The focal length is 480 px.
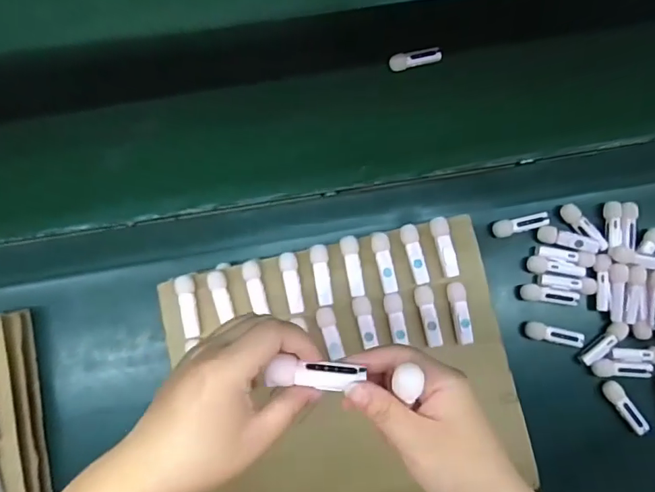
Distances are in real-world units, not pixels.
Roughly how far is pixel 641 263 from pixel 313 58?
47.2 cm

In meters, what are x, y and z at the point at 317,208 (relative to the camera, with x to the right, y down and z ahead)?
(-0.012, -0.046, 0.595)

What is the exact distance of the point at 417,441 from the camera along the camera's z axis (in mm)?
288

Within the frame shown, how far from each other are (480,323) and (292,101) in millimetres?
360

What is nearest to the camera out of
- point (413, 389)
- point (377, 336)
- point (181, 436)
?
point (181, 436)

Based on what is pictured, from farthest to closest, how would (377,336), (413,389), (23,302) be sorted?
(23,302) > (377,336) > (413,389)

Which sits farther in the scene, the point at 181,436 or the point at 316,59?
the point at 316,59

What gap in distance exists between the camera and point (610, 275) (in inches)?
21.80

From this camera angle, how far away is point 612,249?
21.92 inches

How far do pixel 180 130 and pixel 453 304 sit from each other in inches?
15.14

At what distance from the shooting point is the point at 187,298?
51.0 cm

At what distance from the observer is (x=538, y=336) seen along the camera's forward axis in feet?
1.810

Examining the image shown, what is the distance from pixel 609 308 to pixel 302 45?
19.91 inches

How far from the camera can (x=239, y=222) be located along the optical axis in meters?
0.593

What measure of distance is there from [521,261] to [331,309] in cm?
24.5

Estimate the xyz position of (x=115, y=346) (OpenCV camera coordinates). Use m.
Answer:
(-0.246, 0.117, 0.559)

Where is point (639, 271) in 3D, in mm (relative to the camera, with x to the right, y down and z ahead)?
(356, 29, 546)

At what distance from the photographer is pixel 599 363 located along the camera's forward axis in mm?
547

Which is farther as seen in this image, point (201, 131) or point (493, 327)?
point (201, 131)

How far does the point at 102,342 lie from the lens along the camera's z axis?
560mm

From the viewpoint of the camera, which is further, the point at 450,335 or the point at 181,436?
the point at 450,335

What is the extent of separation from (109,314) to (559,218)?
544mm

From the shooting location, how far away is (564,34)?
2.146 feet
